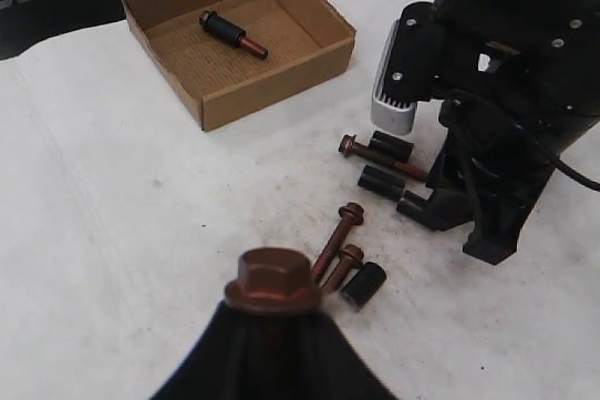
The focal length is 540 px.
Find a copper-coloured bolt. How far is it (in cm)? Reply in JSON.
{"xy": [349, 146], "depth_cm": 44.3}
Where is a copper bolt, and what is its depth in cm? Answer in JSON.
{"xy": [351, 213], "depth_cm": 40.7}
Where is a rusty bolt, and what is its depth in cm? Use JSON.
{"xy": [275, 283], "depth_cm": 10.6}
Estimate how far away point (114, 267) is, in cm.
38.7
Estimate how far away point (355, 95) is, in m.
0.495
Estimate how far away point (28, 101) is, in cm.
47.6
